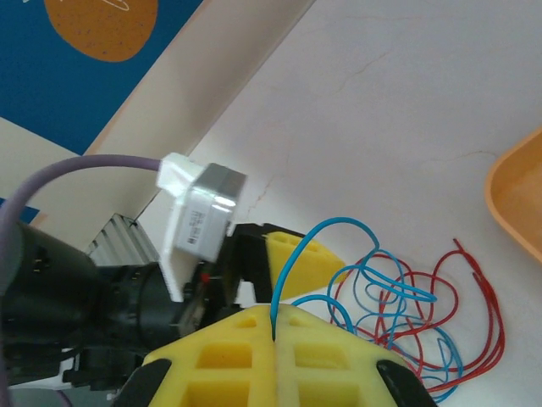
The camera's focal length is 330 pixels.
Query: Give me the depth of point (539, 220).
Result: 0.325 m
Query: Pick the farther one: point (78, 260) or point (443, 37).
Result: point (443, 37)
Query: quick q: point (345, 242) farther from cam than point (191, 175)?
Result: yes
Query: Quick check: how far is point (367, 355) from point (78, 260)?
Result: 0.176 m
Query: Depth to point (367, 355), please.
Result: 0.065 m
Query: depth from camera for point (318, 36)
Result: 0.572 m
